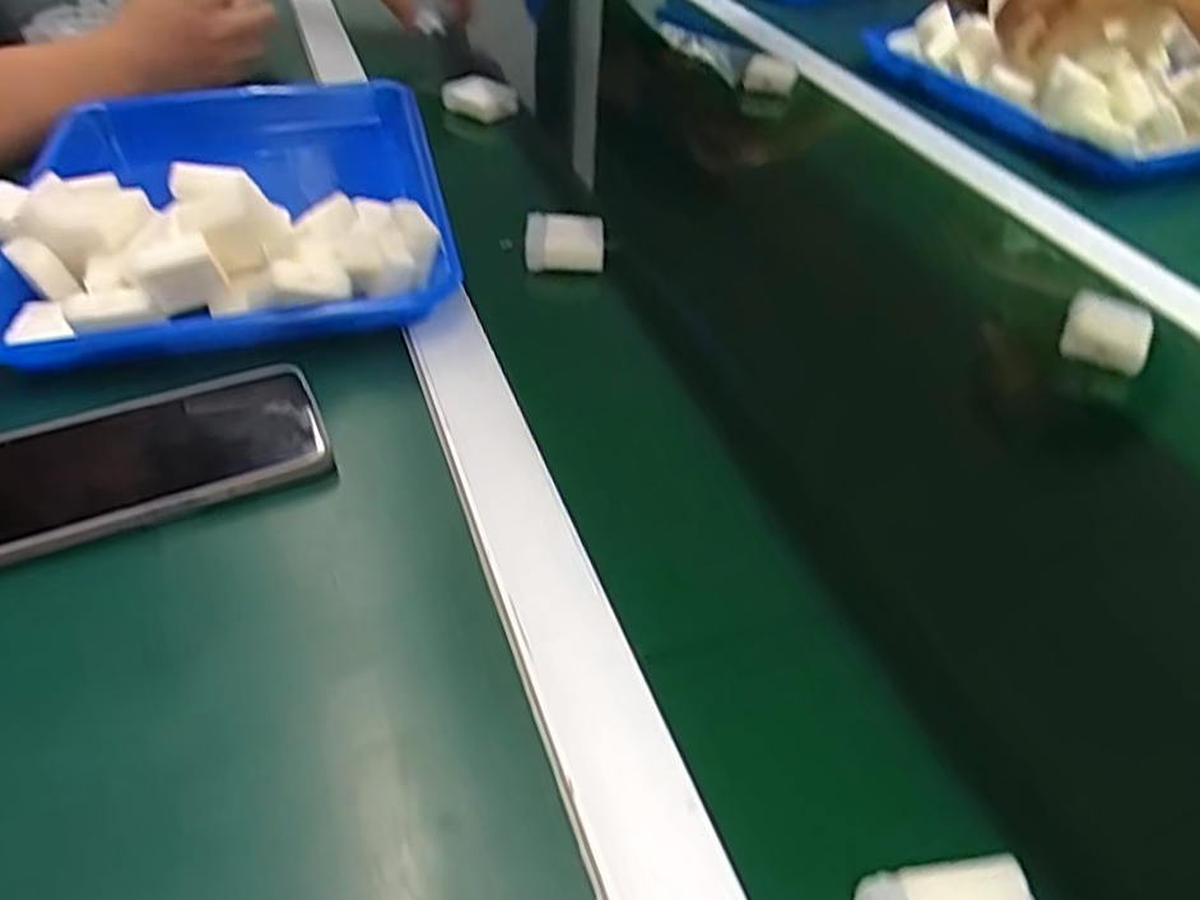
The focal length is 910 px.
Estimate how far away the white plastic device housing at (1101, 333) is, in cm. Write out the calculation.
Edge pixels: (1065, 320), (1150, 347)
True size ~ 5.2 cm
Size in pixels = sqrt((1150 - 1065)**2 + (347 - 320)**2) = 89 px
Distance = focal length * true size / size in pixels = 910 * 5.2 / 89 = 53.2 cm
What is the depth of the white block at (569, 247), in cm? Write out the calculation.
Edge pixels: (524, 242), (604, 242)
True size ~ 5.0 cm
Size in pixels = 604 - 524 = 80 px
Distance = focal length * true size / size in pixels = 910 * 5.0 / 80 = 56.9 cm
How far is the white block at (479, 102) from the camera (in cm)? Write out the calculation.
Edge pixels: (442, 85), (516, 112)
True size ~ 6.5 cm
Size in pixels = sqrt((516 - 442)**2 + (112 - 85)**2) = 79 px
Distance = focal length * true size / size in pixels = 910 * 6.5 / 79 = 74.9 cm
